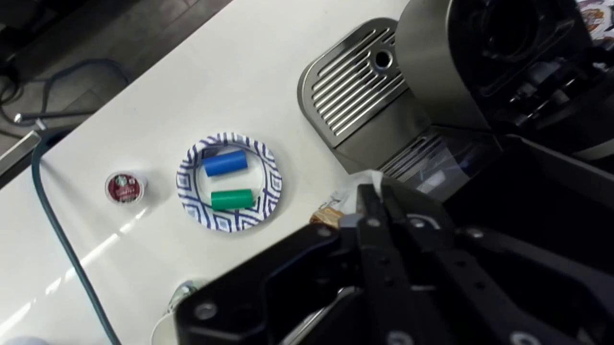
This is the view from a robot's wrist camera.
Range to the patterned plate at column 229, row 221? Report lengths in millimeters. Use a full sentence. The range from the camera to the patterned plate at column 229, row 221 is 537 millimeters.
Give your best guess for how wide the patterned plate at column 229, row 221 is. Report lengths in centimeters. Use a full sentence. The width of the patterned plate at column 229, row 221 is 14.6 centimeters.
